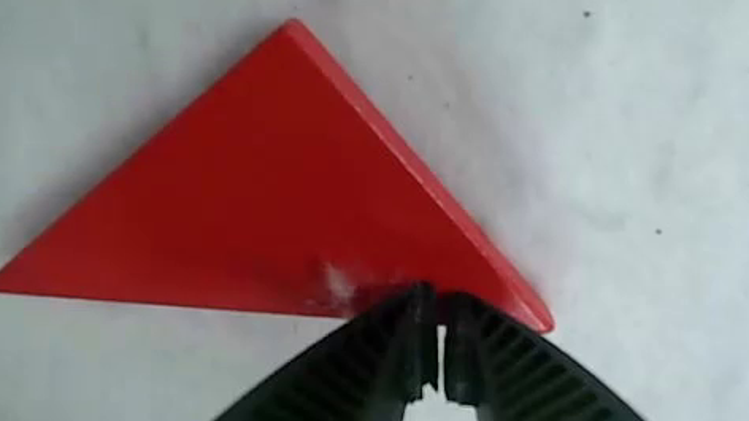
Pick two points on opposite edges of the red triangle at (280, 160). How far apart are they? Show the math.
Physical size ~ 4.8 cm
Edge pixels: (270, 311), (290, 21)
Size in pixels = sqrt((290 - 270)**2 + (311 - 21)**2) = 291 px
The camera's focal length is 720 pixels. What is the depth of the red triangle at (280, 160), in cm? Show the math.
Distance from the camera = focal length * physical size / size in pixels = 720 * 4.8 / 291 = 11.9 cm
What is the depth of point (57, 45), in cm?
11.4
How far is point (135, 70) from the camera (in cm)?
11.6
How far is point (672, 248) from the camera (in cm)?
12.9
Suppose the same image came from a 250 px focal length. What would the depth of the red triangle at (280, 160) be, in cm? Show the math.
Distance from the camera = focal length * physical size / size in pixels = 250 * 4.8 / 291 = 4.1 cm
